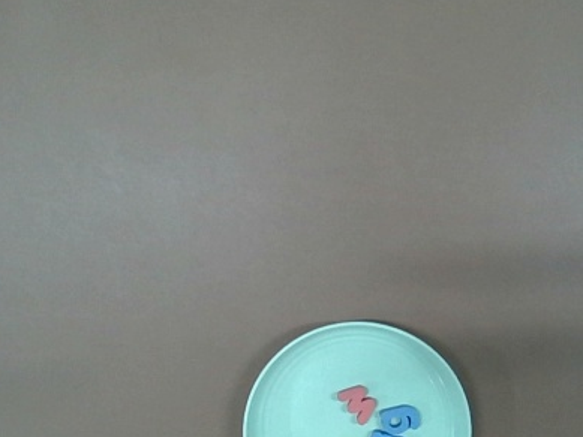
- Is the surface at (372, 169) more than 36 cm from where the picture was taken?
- yes
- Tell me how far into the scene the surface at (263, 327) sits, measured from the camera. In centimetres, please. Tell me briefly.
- 51.9 cm.
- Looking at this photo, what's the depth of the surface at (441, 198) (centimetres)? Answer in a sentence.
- It's 51.1 cm away.
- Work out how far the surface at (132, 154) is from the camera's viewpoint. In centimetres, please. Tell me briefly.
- Close to 52.9 cm.
